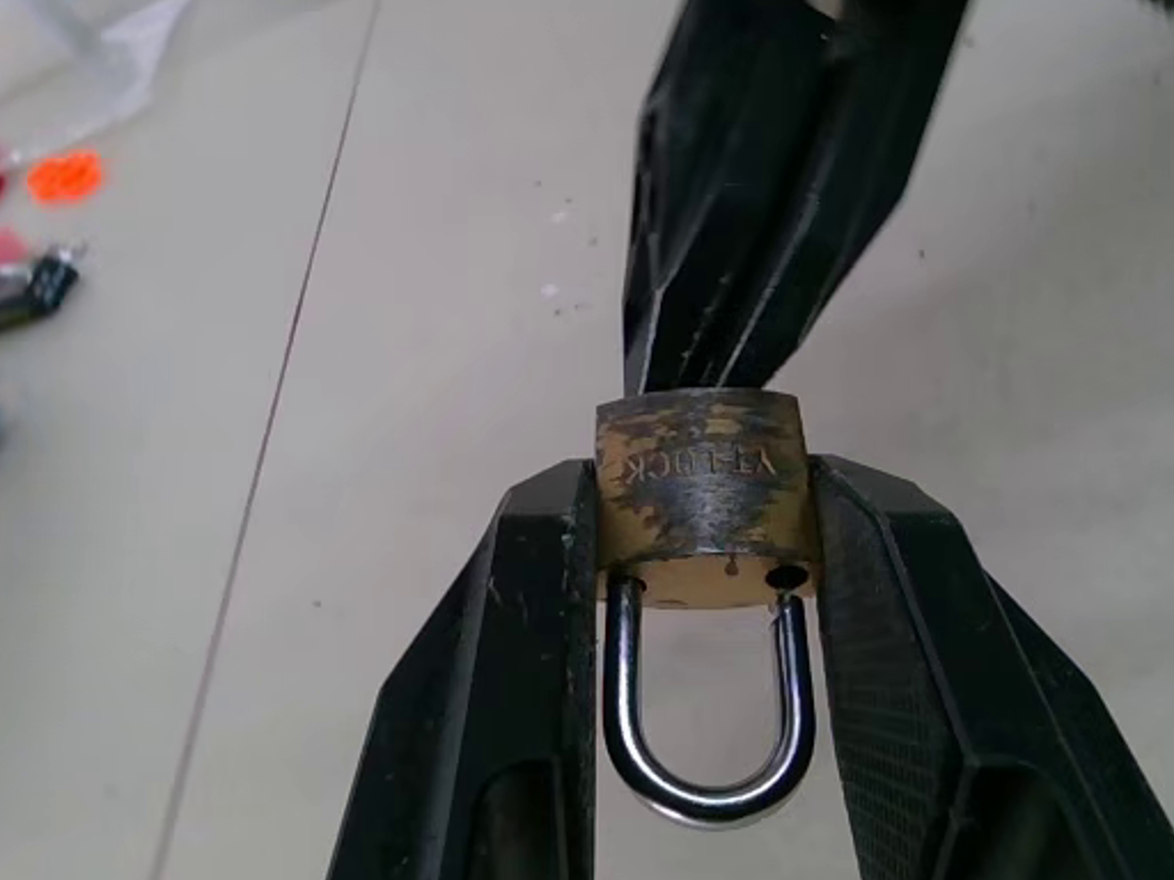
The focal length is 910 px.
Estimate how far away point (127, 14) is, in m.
0.589
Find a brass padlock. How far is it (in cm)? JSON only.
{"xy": [709, 523], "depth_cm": 9.1}
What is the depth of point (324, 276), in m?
0.336
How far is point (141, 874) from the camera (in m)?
0.213
